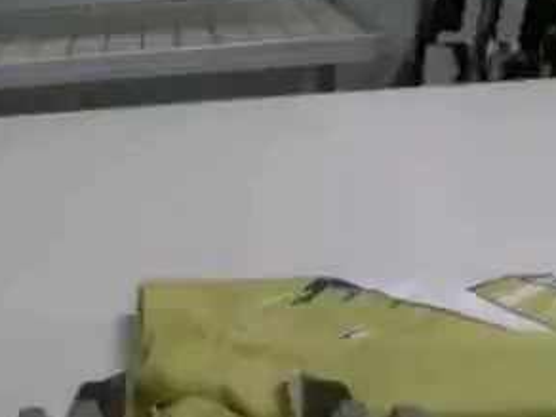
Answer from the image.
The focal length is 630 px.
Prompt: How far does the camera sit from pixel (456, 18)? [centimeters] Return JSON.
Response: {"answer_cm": 122.3}

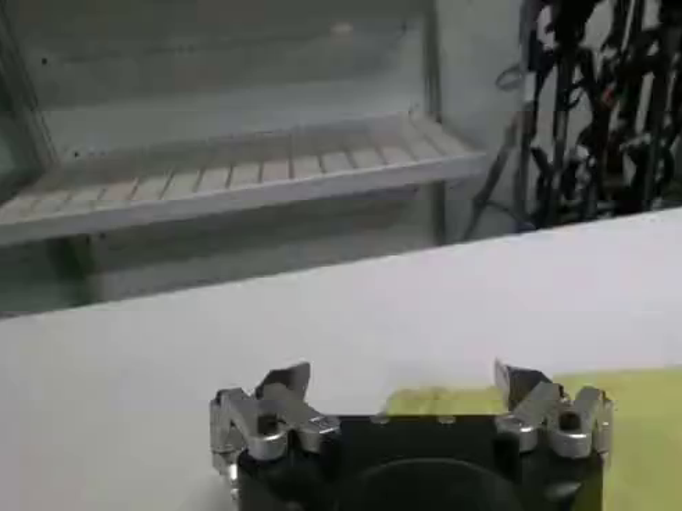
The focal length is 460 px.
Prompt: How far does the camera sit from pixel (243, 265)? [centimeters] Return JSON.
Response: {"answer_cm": 123.7}

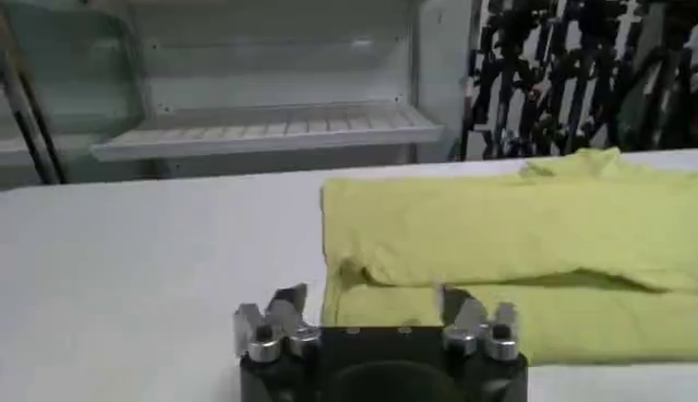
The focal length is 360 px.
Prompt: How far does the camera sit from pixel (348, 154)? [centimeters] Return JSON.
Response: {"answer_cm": 131.5}

